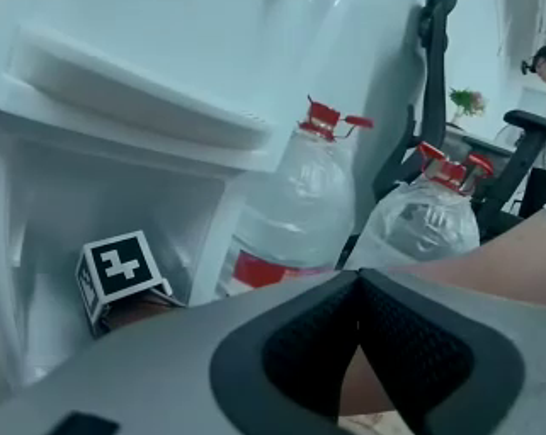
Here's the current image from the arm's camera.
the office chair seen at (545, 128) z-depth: 361 mm
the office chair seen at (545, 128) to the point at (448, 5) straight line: 531 mm
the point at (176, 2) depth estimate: 176 mm
